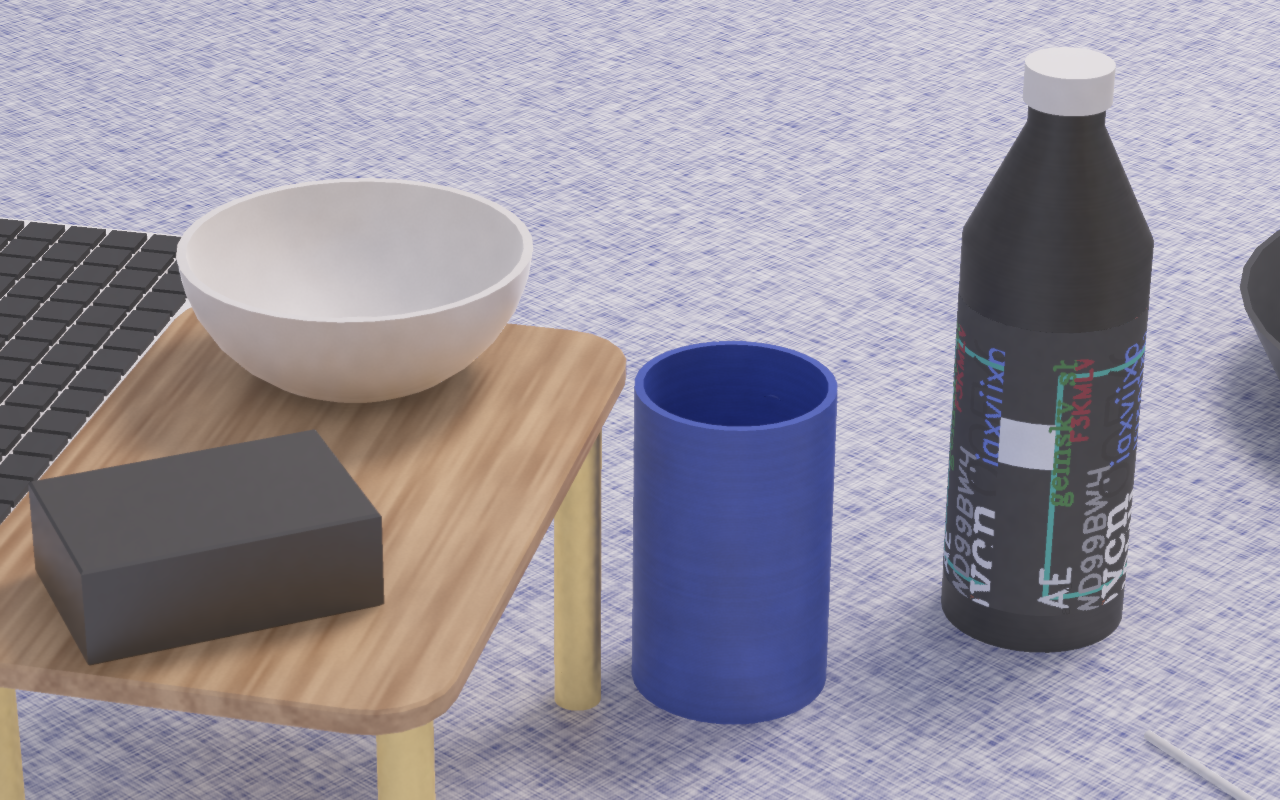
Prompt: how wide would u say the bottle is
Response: around 2.5 inches

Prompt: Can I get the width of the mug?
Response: around 2.6 inches

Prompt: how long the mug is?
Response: around 5.1 inches

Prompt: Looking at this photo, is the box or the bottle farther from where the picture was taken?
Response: the bottle

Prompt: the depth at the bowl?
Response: around 43.1 inches

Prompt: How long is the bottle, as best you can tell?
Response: around 8.4 inches

